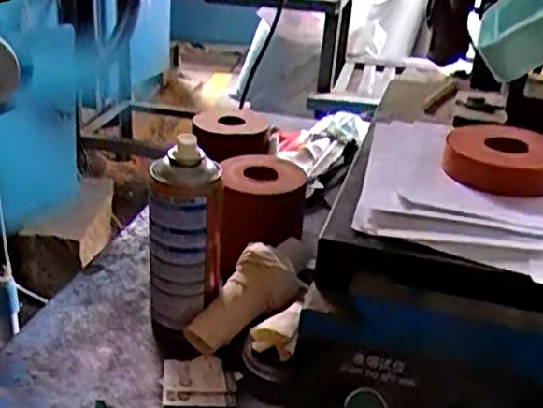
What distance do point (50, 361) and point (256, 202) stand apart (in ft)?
0.786

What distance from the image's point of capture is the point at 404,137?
0.629 meters

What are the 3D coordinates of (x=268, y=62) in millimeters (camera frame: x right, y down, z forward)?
(-9, -420, 2007)

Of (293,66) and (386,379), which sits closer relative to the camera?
(386,379)

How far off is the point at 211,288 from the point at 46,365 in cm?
16.0

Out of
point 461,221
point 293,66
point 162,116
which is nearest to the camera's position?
point 461,221

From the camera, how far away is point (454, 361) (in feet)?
1.484

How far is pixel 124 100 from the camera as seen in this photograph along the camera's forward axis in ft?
7.301

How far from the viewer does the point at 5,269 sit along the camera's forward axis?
106.8 cm

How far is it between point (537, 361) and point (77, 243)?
145.5cm

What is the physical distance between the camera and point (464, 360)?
0.450 meters

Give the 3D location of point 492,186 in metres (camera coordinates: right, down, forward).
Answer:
(0.175, -0.014, 0.546)

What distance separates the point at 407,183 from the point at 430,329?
0.431 ft

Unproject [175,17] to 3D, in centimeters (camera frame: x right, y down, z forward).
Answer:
(-38.6, -74.8, 269.3)

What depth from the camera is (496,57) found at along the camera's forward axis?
1.197 feet

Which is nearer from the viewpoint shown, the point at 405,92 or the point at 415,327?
the point at 415,327

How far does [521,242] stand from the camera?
0.483m

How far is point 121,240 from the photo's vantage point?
30.74 inches

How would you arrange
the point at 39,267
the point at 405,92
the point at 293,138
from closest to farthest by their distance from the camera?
the point at 405,92 < the point at 293,138 < the point at 39,267

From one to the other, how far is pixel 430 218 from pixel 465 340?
3.87 inches

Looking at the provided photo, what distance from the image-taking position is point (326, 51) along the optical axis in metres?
1.782

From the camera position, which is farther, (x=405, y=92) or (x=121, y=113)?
(x=121, y=113)

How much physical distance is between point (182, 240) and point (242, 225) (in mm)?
81
